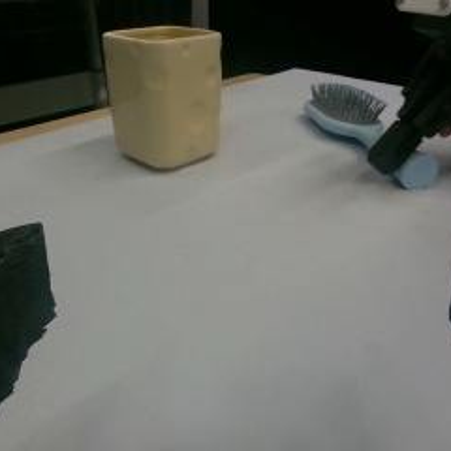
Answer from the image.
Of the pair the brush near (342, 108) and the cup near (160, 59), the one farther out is the brush.
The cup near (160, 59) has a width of 10.0 centimeters.
